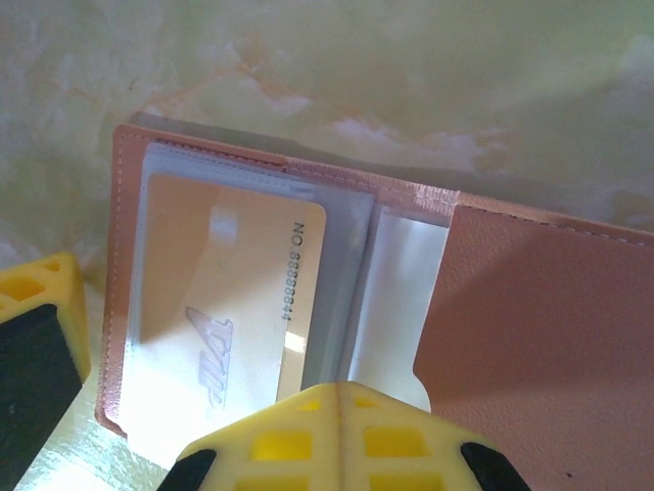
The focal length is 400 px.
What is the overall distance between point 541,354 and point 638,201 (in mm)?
37

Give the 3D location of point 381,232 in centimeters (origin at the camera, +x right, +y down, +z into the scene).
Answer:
(1.3, -0.3, 10.0)

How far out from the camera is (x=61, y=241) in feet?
0.470

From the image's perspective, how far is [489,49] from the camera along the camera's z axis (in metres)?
0.086

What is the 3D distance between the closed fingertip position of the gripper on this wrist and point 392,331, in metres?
0.022

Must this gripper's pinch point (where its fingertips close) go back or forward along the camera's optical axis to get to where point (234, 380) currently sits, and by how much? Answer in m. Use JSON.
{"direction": "forward", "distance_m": 0.022}

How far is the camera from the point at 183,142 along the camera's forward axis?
0.117 meters

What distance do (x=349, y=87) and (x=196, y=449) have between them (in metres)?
0.084

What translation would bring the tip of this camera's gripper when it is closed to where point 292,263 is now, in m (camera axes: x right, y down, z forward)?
(-0.011, -0.032, 0.011)

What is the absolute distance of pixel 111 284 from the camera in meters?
0.134

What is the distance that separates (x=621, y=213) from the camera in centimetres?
8.1

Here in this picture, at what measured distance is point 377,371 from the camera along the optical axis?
104mm

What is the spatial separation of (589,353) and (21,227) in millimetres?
187

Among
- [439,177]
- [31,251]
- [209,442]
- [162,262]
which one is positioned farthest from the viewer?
[31,251]

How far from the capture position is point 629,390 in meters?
0.080

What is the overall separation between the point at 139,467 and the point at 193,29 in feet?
0.493

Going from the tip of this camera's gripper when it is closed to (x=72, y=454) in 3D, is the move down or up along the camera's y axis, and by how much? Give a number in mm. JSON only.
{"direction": "down", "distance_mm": 48}

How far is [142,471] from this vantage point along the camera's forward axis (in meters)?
0.145

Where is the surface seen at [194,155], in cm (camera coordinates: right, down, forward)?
(-3.8, -2.5, 11.2)

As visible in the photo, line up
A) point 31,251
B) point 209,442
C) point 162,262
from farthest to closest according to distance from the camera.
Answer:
point 31,251, point 162,262, point 209,442

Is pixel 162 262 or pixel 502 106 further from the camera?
pixel 162 262

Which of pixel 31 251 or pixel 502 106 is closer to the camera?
pixel 502 106

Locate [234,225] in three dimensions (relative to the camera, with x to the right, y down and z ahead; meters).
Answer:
(-0.026, -0.006, 0.108)

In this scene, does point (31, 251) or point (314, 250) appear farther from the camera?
point (31, 251)

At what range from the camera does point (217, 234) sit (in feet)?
0.363

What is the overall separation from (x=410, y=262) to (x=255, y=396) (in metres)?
0.058

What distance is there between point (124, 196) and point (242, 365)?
6.6 centimetres
